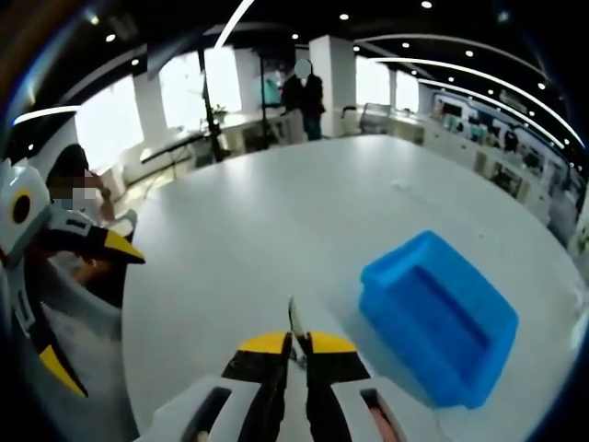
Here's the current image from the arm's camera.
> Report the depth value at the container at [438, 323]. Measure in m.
0.158
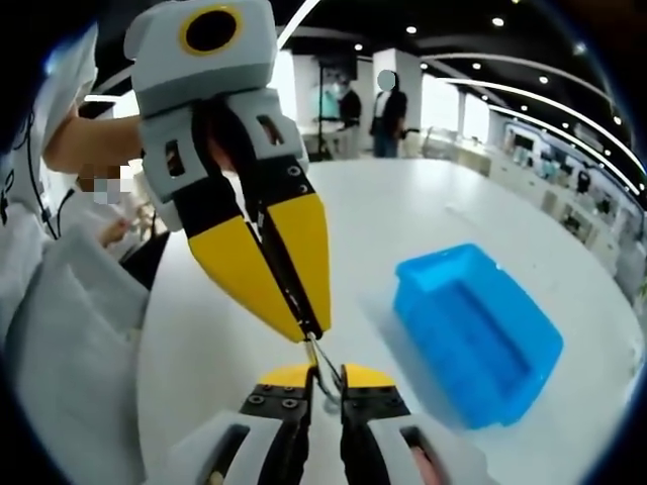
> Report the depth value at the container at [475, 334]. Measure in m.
0.176
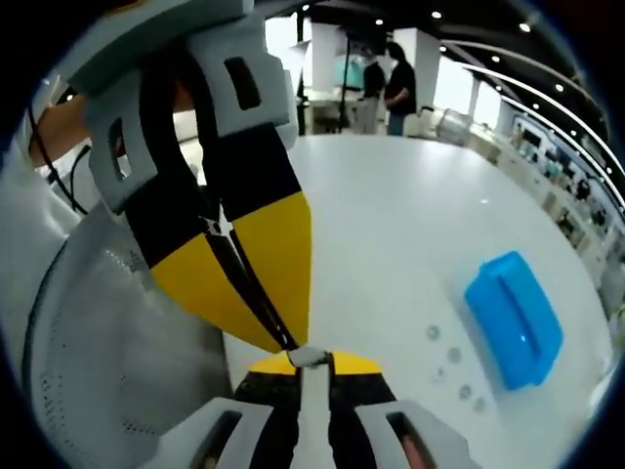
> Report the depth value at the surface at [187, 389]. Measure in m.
0.138
